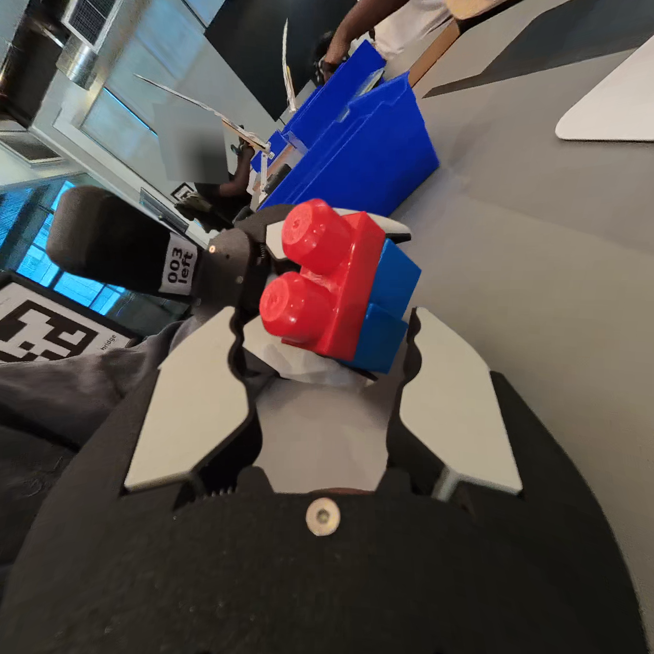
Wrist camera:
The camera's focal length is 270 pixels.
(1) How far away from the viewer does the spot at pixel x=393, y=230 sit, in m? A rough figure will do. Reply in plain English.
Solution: The spot at pixel x=393, y=230 has a depth from the camera of 0.15m.
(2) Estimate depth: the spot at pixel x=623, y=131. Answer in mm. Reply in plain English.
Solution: Measured from the camera, the spot at pixel x=623, y=131 is 185mm away.
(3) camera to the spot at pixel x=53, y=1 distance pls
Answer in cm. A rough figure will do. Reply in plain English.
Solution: Measured from the camera, the spot at pixel x=53, y=1 is 295cm away.
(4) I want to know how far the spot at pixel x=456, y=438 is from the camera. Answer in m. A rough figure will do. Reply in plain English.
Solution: The z-distance from the camera to the spot at pixel x=456, y=438 is 0.07m.
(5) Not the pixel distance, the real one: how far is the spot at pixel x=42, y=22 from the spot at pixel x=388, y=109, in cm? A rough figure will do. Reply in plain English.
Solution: distance from the spot at pixel x=42, y=22 to the spot at pixel x=388, y=109 is roughly 511cm
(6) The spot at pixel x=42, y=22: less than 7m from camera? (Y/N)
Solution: Y.
